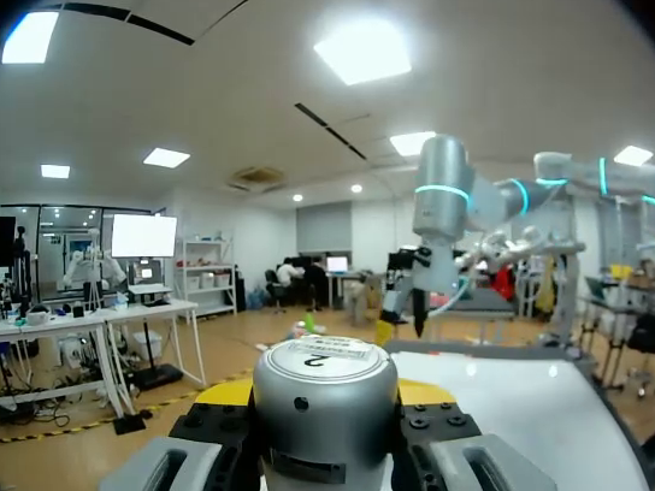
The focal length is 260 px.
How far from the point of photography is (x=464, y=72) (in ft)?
5.27

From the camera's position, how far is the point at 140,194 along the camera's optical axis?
168.44 inches

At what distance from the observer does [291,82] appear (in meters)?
1.97

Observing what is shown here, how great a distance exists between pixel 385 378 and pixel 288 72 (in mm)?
2361

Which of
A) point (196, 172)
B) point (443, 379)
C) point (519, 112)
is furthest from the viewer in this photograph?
point (196, 172)

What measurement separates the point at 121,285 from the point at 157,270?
0.85m

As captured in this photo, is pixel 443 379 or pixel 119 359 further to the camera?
pixel 119 359

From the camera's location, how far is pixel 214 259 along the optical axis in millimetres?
4929

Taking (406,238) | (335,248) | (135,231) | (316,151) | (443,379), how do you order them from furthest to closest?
(335,248), (406,238), (316,151), (135,231), (443,379)

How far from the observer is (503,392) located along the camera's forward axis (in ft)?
1.29

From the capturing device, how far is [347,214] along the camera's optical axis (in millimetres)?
5611

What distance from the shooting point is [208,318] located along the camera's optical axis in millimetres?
4233

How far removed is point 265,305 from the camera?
5554 mm

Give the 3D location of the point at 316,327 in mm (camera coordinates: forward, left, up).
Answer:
(2897, 136, -969)

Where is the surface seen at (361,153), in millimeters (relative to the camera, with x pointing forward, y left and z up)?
(3561, -496, 1360)

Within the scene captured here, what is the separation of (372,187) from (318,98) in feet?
9.24

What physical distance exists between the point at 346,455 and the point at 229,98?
2.71 m

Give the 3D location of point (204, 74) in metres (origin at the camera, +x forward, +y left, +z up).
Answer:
(1.644, 1.048, 1.513)

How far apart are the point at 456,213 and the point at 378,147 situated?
328.7cm

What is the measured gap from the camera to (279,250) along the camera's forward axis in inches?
238.59

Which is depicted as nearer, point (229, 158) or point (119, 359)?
point (119, 359)

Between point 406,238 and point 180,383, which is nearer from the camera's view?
point 180,383

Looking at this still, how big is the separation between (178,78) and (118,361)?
89.84 inches
